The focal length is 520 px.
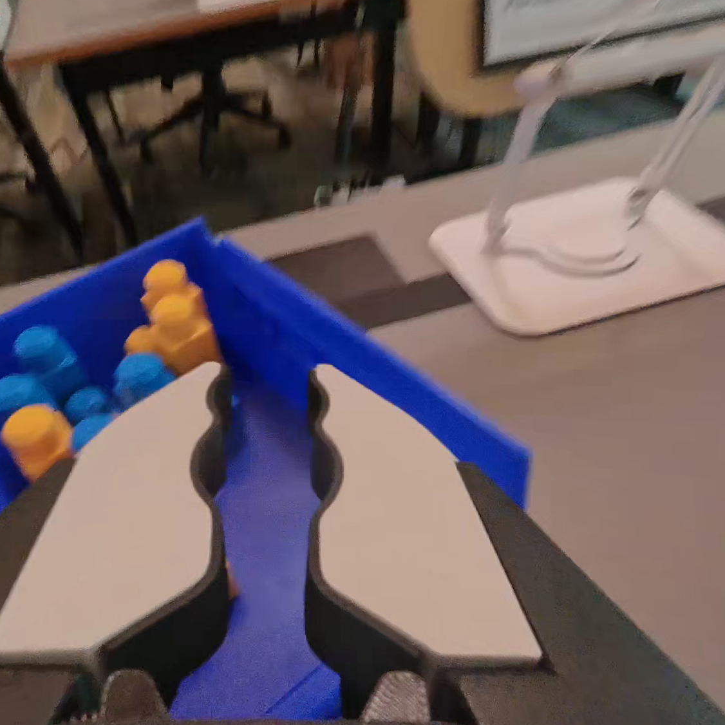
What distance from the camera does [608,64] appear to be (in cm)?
35.6

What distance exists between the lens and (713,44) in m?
0.375

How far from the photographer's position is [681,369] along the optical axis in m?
0.413

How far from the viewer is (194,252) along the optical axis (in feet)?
1.249

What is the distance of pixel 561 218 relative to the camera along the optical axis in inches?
21.22

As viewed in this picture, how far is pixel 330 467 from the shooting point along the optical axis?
0.307 feet

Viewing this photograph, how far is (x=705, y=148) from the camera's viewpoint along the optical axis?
25.05 inches

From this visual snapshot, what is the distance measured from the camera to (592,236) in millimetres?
509

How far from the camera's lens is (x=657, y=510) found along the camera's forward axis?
333mm
